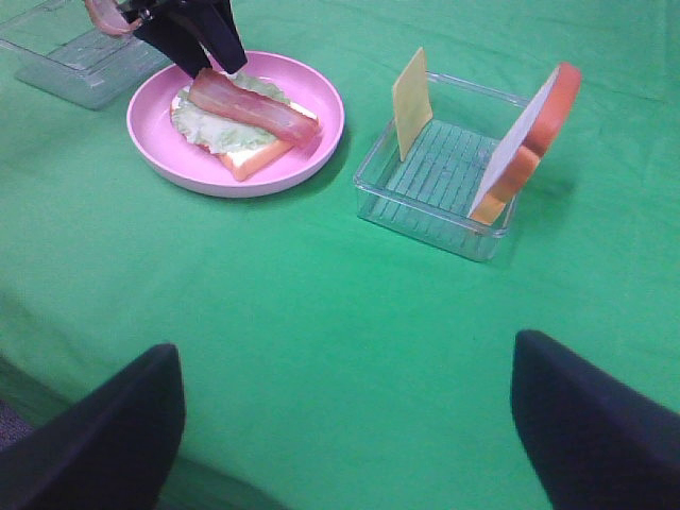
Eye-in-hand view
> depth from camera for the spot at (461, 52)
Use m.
0.670 metres
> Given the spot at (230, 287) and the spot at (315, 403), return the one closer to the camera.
the spot at (315, 403)
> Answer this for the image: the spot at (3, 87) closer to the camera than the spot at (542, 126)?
no
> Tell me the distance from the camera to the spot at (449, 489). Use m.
0.332 metres
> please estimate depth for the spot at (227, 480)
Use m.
0.332 metres
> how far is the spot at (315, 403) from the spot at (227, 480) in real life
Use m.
0.071 metres
